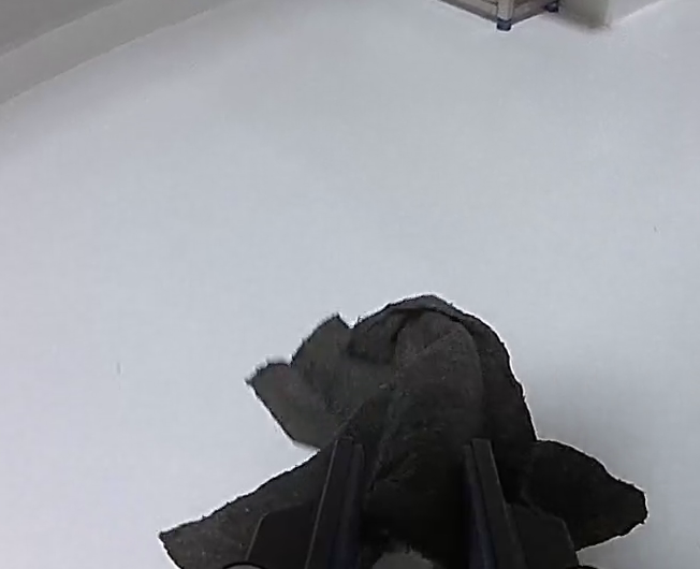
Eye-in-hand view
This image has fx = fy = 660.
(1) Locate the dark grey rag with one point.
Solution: (423,400)
